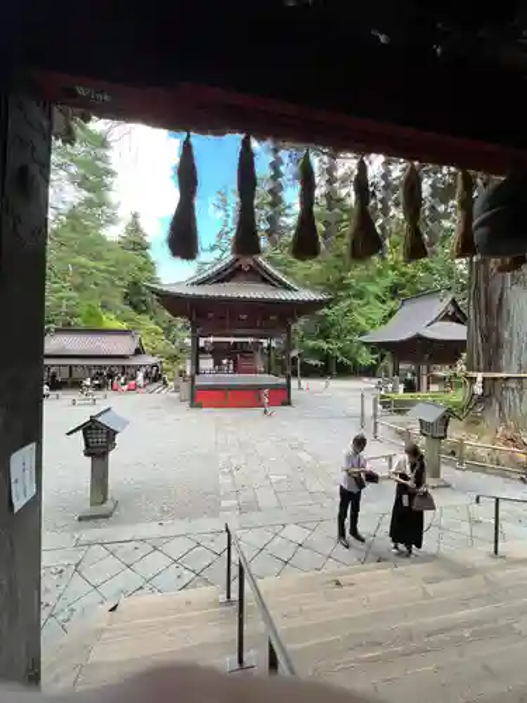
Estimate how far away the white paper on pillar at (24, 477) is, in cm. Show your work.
Edge pixels: (23, 447), (22, 507)
Actual span ≈ 23.9 cm
Span in the image = √((23 − 22)² + (507 − 447)²) = 60 px
Focal length ≈ 390 px
Distance from the camera = focal length × actual span / span in the image = 390 × 23.9 / 60 = 155.3 cm
